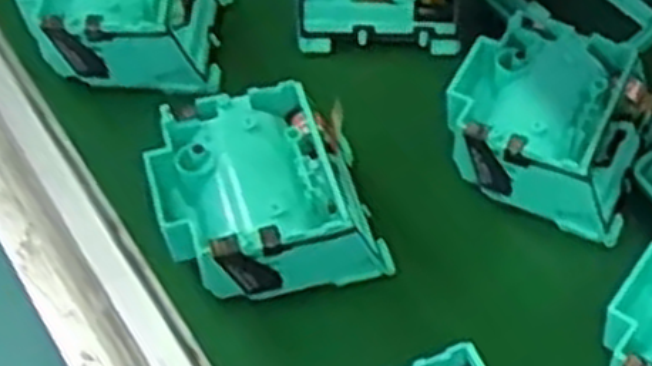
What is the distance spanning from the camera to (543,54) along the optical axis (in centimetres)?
45.3

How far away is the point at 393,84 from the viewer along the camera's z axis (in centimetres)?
51.0

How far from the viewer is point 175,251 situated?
0.412m

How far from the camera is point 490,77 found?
1.486ft

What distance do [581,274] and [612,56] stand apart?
0.301ft

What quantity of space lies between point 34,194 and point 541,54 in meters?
0.214

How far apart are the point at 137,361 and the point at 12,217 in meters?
0.087

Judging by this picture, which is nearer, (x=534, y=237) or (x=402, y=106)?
(x=534, y=237)

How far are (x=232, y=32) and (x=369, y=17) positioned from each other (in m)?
0.070

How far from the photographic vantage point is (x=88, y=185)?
0.462 m

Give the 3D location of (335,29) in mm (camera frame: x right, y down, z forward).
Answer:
(5, -70, 508)

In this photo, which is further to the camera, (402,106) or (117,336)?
(402,106)

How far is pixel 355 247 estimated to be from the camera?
0.402 meters

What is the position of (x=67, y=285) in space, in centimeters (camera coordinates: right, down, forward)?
(-9.8, 3.9, 43.5)

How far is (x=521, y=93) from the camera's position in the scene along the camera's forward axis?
44.3 centimetres

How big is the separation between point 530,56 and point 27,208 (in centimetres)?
21.3

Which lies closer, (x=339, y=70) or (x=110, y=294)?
(x=110, y=294)

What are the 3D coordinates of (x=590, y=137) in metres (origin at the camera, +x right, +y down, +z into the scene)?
(0.102, -0.018, 0.420)

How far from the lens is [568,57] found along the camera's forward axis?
1.472 feet

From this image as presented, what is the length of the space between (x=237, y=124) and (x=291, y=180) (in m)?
0.035

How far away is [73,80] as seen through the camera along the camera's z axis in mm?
499
